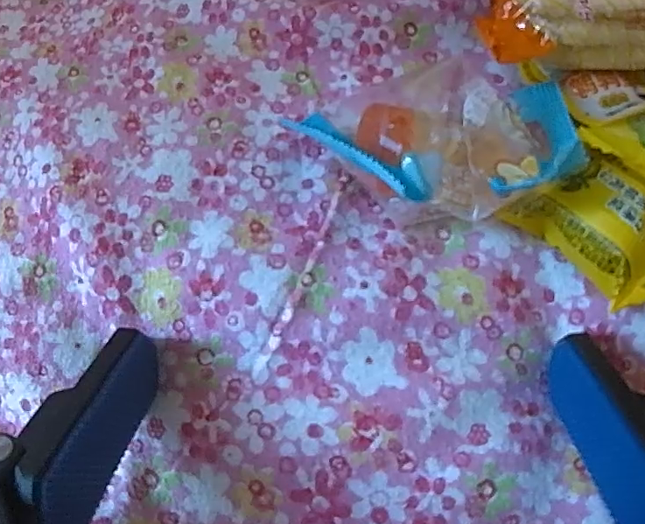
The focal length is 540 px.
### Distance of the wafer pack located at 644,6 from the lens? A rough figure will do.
approx. 98 mm

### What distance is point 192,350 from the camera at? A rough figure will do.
approx. 112 mm

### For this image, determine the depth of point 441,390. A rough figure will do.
approx. 106 mm

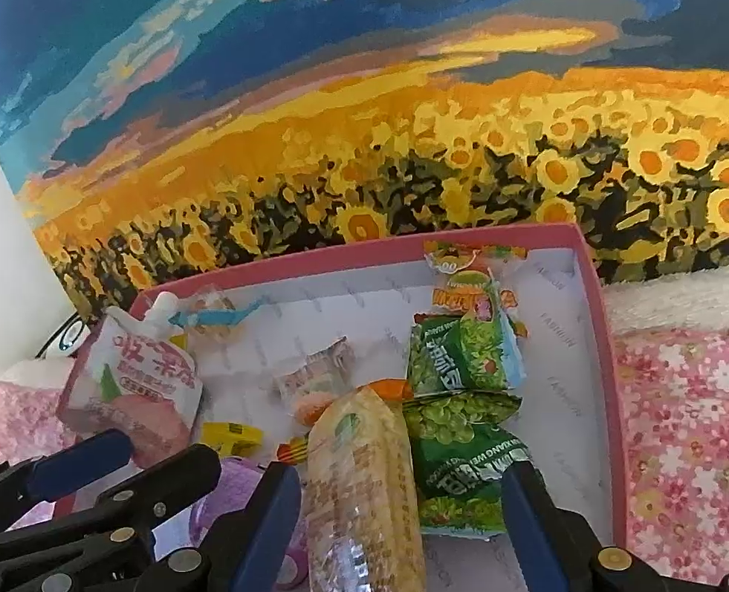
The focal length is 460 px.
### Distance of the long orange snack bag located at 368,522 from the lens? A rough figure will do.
approx. 120 mm

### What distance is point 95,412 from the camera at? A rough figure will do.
approx. 178 mm

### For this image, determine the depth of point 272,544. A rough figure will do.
approx. 88 mm

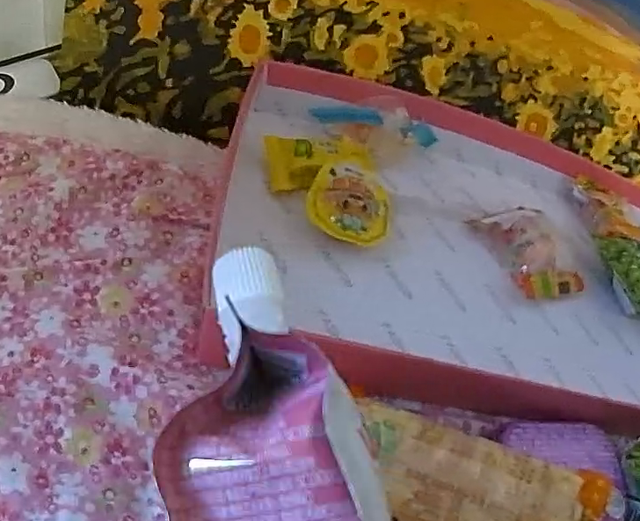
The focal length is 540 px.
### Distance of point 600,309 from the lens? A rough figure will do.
approx. 262 mm

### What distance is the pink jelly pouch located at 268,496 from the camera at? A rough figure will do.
approx. 72 mm

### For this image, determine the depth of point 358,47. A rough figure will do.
approx. 279 mm

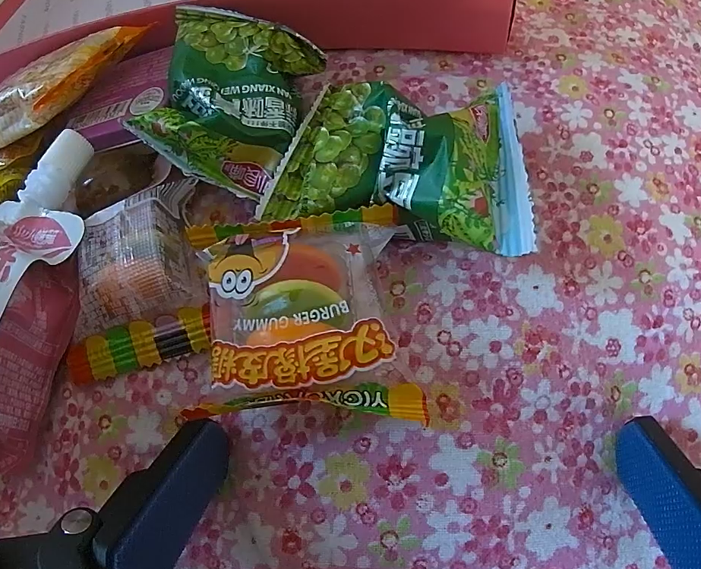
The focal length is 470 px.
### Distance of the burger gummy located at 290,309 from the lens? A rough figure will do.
approx. 97 mm

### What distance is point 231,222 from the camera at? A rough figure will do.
approx. 135 mm

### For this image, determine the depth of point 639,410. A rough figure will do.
approx. 96 mm

